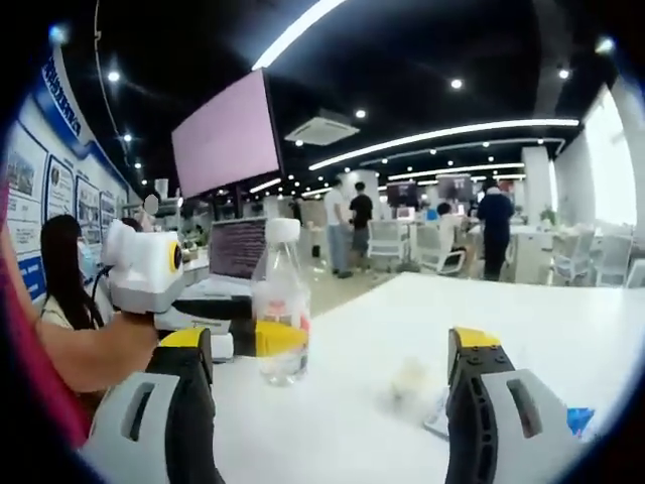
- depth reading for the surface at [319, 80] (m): 2.2
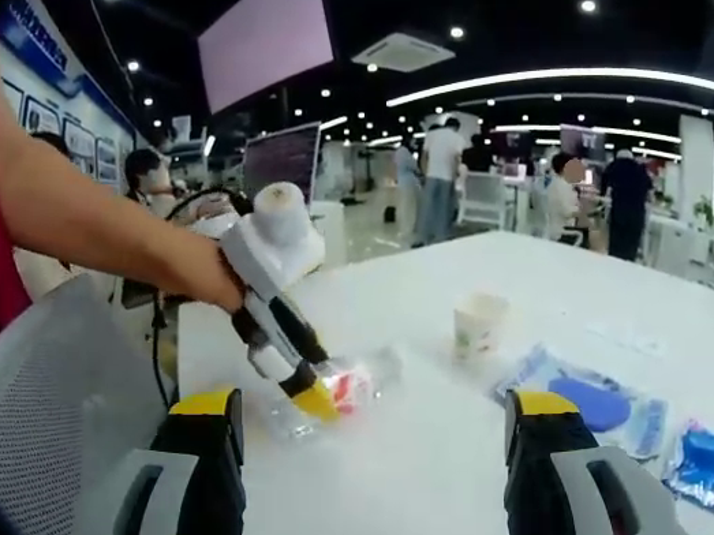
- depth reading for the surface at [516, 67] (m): 2.9
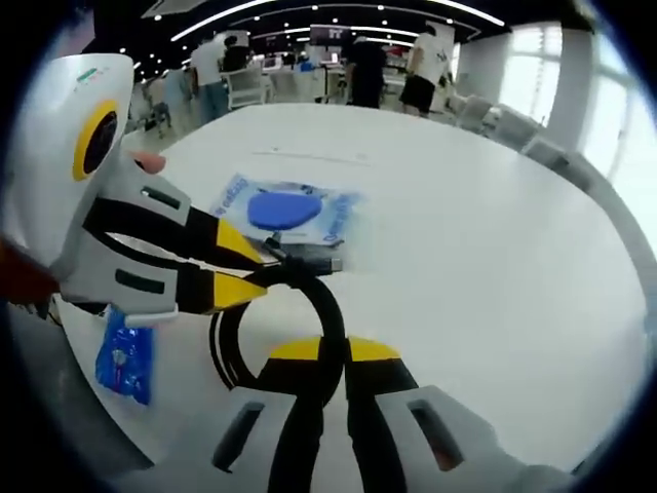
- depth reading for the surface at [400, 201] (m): 0.3
